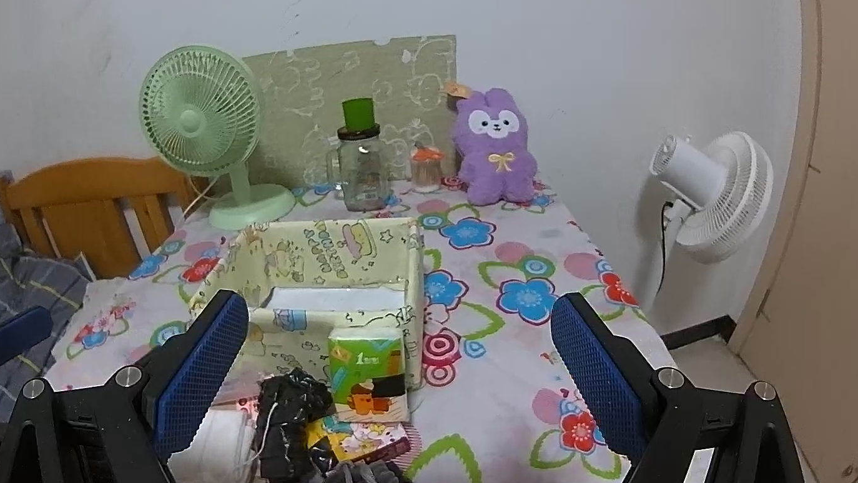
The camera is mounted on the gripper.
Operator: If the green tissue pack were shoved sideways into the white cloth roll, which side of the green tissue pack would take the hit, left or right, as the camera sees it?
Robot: Left.
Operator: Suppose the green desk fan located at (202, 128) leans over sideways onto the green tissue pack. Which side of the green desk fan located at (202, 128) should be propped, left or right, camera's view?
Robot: Right.
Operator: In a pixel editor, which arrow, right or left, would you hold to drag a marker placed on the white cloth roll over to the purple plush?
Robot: Right.
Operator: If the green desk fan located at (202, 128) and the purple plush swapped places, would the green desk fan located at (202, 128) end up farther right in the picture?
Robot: Yes.
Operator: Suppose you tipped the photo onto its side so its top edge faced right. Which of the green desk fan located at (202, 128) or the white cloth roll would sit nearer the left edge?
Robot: The white cloth roll.
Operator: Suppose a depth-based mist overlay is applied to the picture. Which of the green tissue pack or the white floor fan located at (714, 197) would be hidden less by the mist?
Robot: The green tissue pack.
